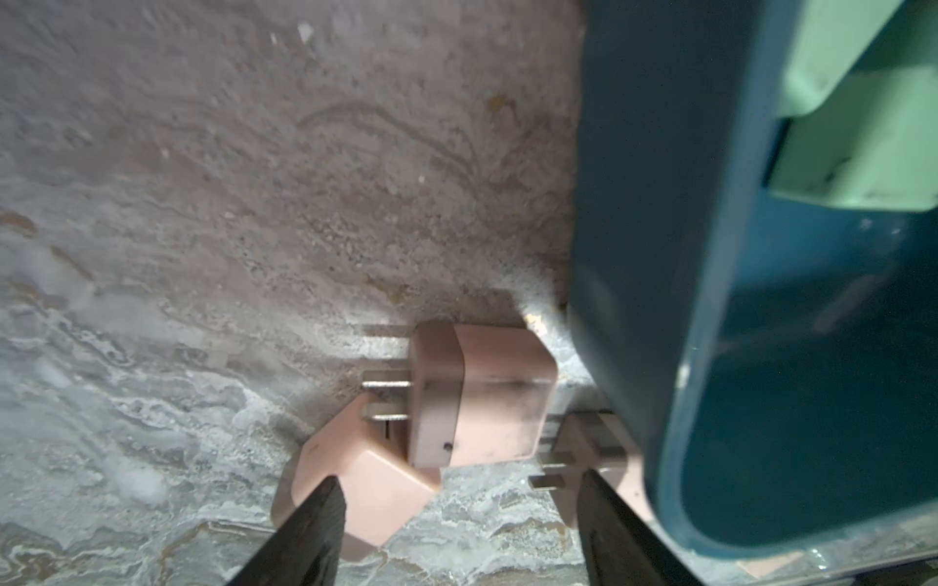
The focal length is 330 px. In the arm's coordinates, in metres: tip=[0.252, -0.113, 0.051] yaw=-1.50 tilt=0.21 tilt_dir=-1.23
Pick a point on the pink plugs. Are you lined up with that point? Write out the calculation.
Pink plugs: at (482, 396)
Where the gripper would land: (455, 452)
Offset right in the picture ~ 0.008 m
Offset up in the picture ~ 0.018 m
Picture right, in the arm's axes = (cos(yaw), sin(yaw)) = (cos(-1.50), sin(-1.50)) = (0.071, -0.997)
Picture up, in the arm's axes = (-sin(yaw), cos(yaw)) = (0.997, 0.071)
Move = offset right * picture right + offset up * picture up = 0.008 * (0.071, -0.997) + 0.018 * (0.997, 0.071) = (0.019, -0.007) m
Target = tip + move = (0.252, -0.113) + (0.019, -0.007) = (0.271, -0.120) m
Distance to move = sqrt(0.019**2 + (-0.007)**2) = 0.02025 m
Lined up (within 0.02 m)? 0.02025 >= 0.02, so no
